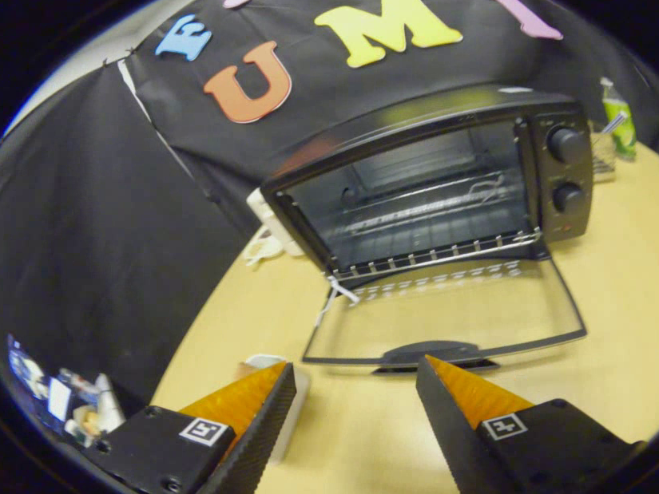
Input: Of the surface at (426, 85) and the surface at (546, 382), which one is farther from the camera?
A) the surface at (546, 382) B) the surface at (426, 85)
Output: B)
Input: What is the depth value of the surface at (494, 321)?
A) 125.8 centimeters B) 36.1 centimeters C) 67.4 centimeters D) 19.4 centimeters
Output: D)
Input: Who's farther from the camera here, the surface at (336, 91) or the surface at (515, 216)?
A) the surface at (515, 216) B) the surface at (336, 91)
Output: B)
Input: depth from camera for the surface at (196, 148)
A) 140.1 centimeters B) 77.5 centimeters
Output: B)
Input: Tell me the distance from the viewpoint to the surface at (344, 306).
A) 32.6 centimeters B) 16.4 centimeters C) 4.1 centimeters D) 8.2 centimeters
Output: A)
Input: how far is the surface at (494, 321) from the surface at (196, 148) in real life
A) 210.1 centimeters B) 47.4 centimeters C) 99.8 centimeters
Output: C)
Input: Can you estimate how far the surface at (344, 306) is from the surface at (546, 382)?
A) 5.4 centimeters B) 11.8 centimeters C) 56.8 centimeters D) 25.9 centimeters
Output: D)
